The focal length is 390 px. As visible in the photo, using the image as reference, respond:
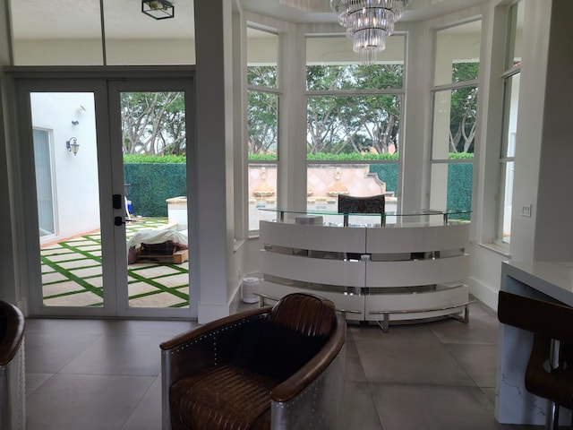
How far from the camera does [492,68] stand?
4.68 meters

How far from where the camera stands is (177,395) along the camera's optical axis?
187 centimetres

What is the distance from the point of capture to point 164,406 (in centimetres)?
192

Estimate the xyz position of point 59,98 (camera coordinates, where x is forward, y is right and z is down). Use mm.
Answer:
(3900, -2287, -1168)

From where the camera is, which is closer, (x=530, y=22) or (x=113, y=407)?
(x=113, y=407)

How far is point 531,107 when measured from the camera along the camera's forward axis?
368 cm

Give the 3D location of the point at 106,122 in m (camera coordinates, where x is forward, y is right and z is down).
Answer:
(3.87, -1.79, -0.93)

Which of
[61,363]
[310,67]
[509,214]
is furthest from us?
[310,67]

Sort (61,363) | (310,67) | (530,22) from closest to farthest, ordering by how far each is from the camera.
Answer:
(61,363), (530,22), (310,67)

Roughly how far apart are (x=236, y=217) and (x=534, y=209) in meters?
3.38

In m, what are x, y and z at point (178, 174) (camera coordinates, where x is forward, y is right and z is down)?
(3.94, -1.10, -0.41)

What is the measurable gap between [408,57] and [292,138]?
2030 mm

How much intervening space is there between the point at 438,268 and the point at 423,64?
3186 mm

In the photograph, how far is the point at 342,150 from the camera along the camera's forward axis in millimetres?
5855

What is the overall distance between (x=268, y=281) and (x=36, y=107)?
2.97m

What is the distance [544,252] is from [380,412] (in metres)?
2.26

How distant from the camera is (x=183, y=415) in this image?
1817 mm

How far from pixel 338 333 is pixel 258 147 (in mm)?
3952

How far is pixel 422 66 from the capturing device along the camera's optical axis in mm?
5520

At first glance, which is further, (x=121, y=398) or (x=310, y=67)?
(x=310, y=67)

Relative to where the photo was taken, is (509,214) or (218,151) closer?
(218,151)

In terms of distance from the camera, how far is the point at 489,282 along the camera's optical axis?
4.61 meters

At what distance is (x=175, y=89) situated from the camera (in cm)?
384
